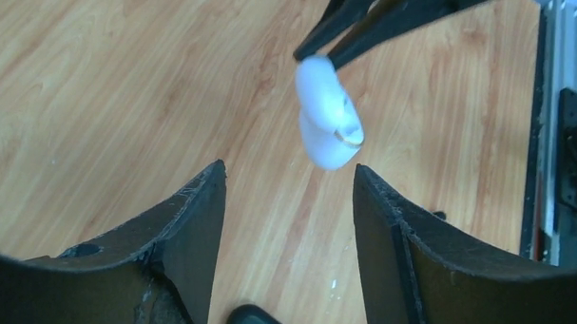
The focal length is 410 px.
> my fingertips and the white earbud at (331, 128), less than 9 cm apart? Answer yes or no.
yes
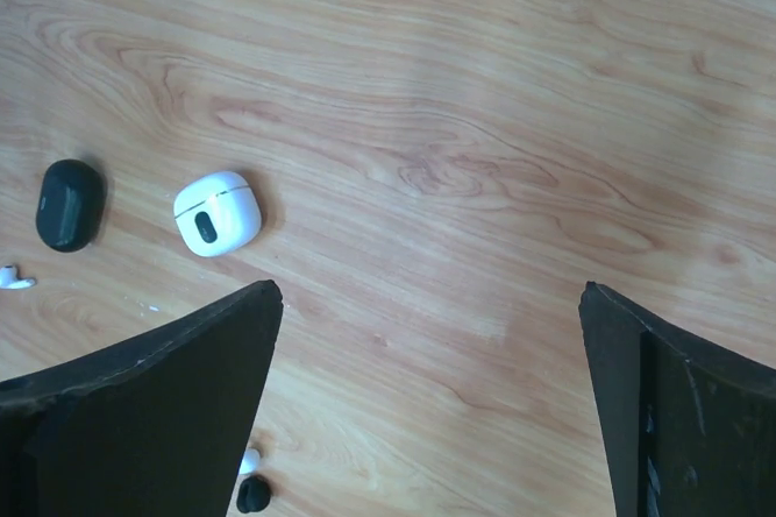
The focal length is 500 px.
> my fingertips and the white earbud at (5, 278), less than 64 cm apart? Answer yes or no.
yes
